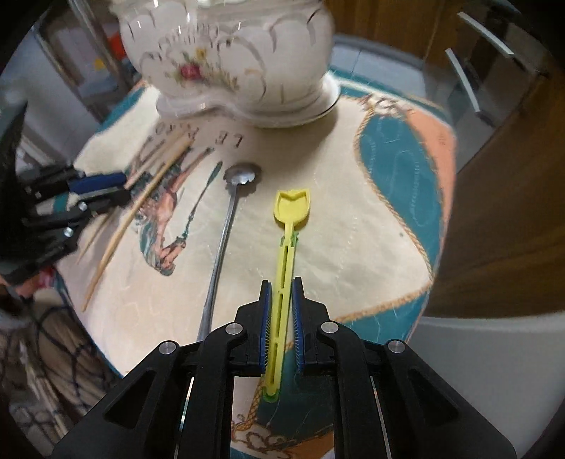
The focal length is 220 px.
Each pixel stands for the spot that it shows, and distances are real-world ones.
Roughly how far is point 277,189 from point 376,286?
93mm

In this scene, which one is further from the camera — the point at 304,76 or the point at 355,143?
the point at 355,143

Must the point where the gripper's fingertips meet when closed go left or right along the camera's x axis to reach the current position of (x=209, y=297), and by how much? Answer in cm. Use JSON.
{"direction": "left", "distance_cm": 4.9}

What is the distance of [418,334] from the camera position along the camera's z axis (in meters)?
0.294

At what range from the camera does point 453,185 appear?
5.79 inches

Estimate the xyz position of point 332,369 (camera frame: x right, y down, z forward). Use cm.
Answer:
(1.8, 4.8, 6.5)

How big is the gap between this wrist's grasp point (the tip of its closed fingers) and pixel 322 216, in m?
0.055

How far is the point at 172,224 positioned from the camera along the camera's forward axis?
149mm

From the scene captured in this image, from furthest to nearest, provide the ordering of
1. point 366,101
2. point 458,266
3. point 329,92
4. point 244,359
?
point 458,266
point 366,101
point 329,92
point 244,359

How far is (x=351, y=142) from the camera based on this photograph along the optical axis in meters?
0.158

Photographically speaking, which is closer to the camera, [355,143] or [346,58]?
[355,143]

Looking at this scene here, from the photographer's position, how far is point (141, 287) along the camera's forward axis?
136mm

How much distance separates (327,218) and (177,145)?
0.489ft

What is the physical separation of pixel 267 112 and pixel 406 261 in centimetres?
14.3

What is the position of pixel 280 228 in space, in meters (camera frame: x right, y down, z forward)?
(-0.002, -0.003, 0.141)

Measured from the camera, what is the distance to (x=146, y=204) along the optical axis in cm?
15.7

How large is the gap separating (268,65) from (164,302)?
0.168 metres

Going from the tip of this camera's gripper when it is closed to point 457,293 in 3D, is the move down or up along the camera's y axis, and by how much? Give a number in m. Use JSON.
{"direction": "down", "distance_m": 0.098}

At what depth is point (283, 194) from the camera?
144mm

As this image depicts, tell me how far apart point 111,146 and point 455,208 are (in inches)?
29.36

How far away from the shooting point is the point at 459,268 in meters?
0.384

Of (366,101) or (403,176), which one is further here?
(366,101)

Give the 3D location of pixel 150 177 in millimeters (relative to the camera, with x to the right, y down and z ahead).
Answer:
(-119, -50, 165)

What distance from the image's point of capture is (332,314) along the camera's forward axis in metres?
0.121

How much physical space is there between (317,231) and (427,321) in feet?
1.038

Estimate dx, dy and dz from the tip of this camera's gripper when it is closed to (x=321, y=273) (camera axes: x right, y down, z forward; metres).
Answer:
(0.022, -0.012, 0.000)

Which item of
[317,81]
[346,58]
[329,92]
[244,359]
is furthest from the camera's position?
[346,58]
